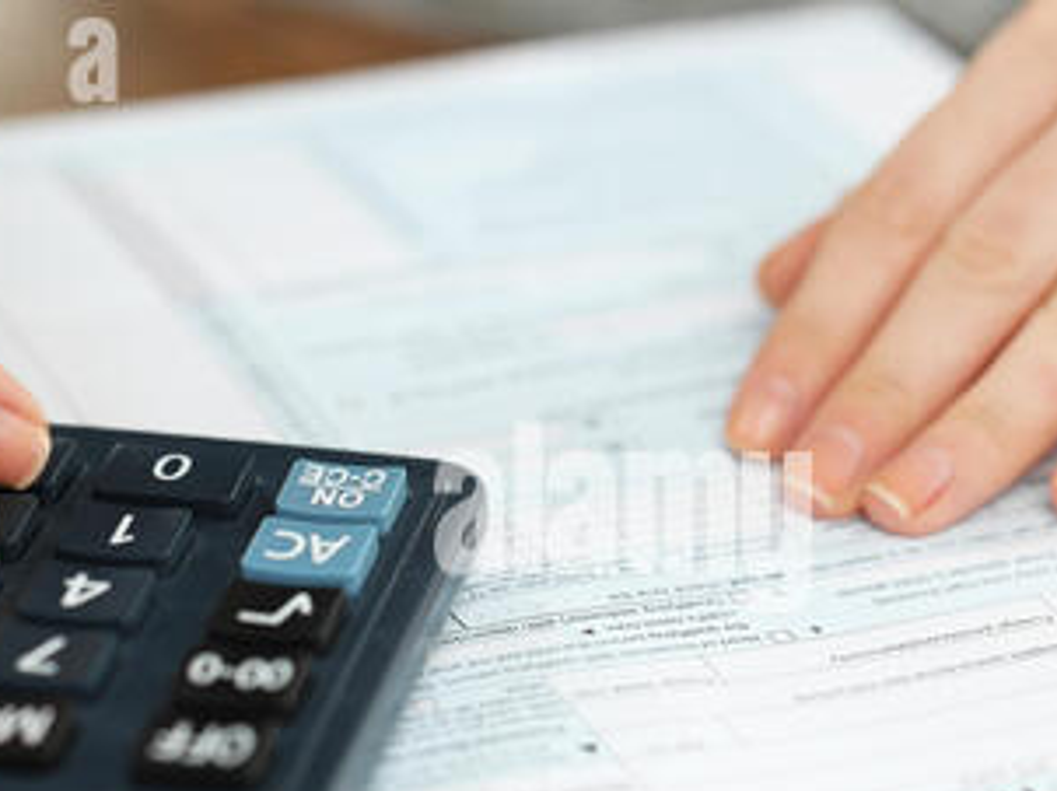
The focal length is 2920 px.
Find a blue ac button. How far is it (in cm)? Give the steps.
Location: (309, 554)
Edges: (243, 558), (376, 554)
Size in pixels = √((376 - 243)² + (558 - 554)²) = 133 px
Physical size ≈ 1.4 cm
Depth = focal length · physical size / size in pixels = 2920 · 1.4 / 133 = 30.7 cm
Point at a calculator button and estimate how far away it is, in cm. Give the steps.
Location: (180, 477)
Edges: (99, 470), (250, 481)
Size in pixels = √((250 - 99)² + (481 - 470)²) = 151 px
Physical size ≈ 1.6 cm
Depth = focal length · physical size / size in pixels = 2920 · 1.6 / 151 = 30.9 cm
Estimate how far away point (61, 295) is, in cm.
39.3
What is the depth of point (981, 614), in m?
0.321
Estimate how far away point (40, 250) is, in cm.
40.7
